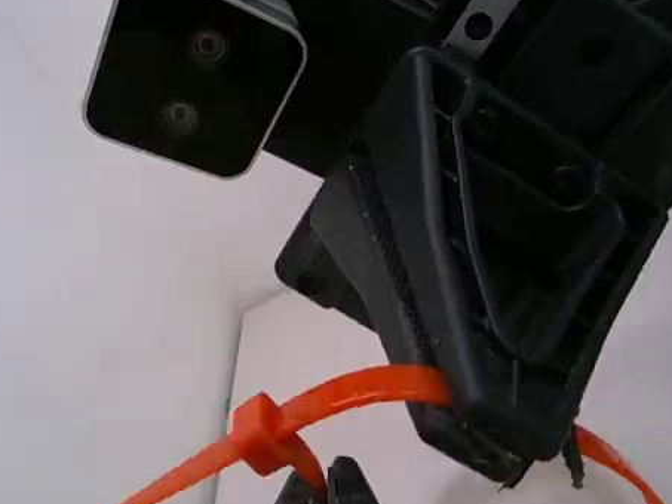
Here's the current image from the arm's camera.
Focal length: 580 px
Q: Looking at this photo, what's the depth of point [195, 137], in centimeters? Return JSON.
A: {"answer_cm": 13.9}
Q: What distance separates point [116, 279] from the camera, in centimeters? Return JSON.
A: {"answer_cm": 74.8}
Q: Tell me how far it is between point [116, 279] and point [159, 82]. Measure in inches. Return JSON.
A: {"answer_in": 26.4}
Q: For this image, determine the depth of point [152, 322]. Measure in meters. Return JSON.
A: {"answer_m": 0.768}
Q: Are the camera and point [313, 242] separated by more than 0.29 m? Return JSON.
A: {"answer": false}
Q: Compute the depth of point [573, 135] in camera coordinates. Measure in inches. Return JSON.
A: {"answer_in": 5.2}
